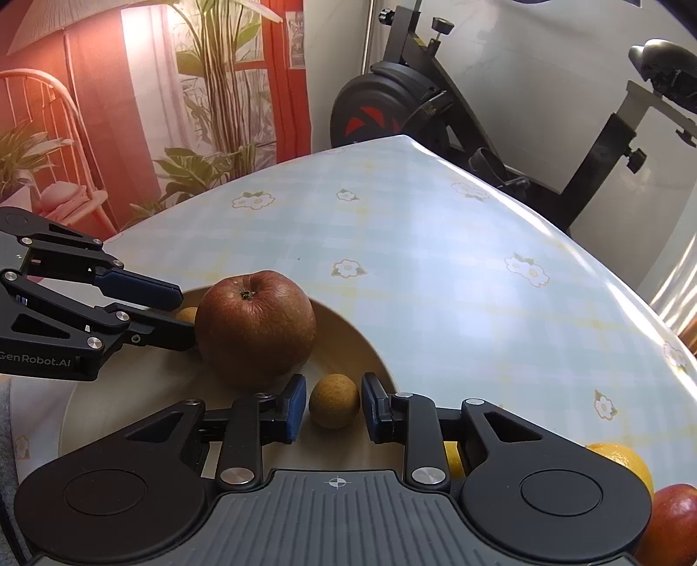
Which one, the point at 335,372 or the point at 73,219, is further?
the point at 73,219

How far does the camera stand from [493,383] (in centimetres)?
19.0

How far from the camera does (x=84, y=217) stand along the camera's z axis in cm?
49.6

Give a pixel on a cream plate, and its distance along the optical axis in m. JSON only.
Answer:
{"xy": [144, 391], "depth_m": 0.176}

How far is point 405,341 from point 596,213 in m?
0.917

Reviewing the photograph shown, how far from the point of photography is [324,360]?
191 millimetres

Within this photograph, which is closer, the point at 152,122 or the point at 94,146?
the point at 94,146

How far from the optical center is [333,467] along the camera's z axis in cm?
15.4

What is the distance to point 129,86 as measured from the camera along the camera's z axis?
0.407 m

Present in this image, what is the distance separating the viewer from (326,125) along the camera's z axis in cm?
106.6

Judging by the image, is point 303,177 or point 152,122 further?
point 152,122

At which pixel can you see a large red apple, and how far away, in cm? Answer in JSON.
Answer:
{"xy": [255, 325], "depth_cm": 15.0}

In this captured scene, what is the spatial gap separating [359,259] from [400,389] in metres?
0.118

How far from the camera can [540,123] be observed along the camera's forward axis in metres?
0.703

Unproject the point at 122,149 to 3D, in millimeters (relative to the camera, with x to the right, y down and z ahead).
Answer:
(-417, -307, 482)

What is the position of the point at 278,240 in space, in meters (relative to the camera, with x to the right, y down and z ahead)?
(-0.051, -0.058, 0.284)

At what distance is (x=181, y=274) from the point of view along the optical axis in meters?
0.258

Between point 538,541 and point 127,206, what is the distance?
0.749 meters

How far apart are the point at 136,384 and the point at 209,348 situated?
0.073 metres

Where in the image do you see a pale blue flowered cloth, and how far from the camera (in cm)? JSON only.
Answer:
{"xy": [435, 270], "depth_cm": 25.8}
